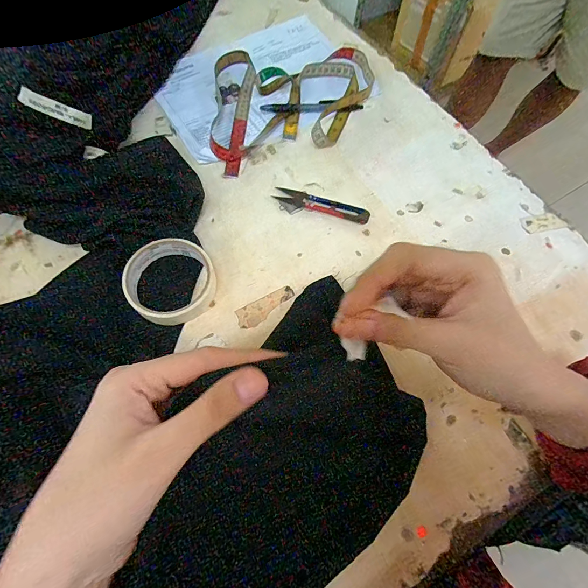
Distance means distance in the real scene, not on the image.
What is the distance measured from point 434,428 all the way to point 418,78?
1551mm

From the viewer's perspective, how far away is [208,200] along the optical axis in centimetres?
40.9

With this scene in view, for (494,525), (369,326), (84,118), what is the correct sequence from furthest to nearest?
(84,118) > (494,525) > (369,326)

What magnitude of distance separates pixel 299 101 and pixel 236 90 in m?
0.094

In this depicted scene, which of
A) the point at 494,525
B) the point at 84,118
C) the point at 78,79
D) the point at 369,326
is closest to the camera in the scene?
the point at 369,326

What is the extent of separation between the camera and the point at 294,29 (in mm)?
554

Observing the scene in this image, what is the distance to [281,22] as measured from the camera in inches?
22.10

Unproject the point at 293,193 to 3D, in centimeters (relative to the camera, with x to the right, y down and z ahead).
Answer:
(0.0, -12.4, 41.6)

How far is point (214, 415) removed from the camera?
0.158 metres

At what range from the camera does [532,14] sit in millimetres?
994

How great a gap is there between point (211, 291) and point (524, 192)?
1.332 feet

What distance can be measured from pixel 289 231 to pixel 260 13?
0.432 m

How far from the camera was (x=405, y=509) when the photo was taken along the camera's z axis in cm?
29.2

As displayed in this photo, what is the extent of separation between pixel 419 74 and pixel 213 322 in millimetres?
1524

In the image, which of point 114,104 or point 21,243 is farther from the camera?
point 114,104

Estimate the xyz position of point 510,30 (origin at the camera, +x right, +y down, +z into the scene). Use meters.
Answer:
(0.687, -0.835, 1.073)

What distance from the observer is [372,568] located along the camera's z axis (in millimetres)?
274

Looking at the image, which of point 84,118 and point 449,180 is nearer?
point 84,118

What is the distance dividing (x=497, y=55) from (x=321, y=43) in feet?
3.221

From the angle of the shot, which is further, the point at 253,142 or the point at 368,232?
the point at 253,142

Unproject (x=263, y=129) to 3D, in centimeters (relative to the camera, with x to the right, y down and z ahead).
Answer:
(-4.1, -22.3, 45.8)

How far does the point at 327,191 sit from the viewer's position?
0.422m

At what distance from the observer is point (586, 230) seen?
1703 millimetres
